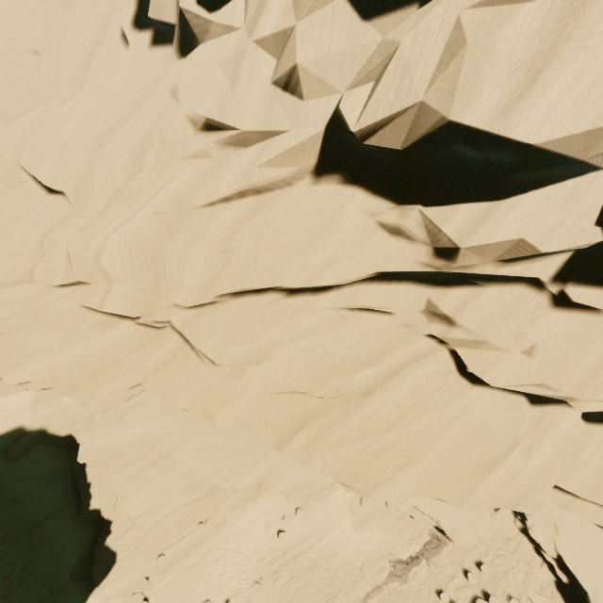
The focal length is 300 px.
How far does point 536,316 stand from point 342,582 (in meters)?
18.1

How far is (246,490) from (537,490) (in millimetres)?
16259

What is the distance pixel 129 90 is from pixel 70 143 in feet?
5.51

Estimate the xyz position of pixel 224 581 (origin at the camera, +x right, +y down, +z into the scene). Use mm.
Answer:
(-4210, 15369, 16531)

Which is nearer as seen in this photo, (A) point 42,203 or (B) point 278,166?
(B) point 278,166

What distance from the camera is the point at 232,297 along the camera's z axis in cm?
653

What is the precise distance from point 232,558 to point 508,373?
18.9m

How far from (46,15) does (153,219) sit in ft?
19.9

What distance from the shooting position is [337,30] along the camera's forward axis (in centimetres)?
400

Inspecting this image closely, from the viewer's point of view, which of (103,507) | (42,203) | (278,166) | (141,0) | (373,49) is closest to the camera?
(373,49)

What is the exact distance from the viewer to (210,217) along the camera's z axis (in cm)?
581

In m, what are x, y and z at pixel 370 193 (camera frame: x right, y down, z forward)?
(1.29, -2.00, 5.60)

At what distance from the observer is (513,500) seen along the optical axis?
681cm

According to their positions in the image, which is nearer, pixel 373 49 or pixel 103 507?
pixel 373 49

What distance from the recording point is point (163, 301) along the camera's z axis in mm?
6426

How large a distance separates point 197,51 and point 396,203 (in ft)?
15.0

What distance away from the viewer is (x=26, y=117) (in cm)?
732

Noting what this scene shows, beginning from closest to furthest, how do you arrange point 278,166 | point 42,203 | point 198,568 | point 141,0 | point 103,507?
point 278,166 < point 141,0 < point 42,203 < point 198,568 < point 103,507

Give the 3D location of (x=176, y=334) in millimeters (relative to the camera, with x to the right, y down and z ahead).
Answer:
(-2866, 746, 6922)

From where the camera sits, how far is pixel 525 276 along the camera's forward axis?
226 inches

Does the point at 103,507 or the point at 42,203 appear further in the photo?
the point at 103,507

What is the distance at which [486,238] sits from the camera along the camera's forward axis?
4887 millimetres

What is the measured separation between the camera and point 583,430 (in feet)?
26.8
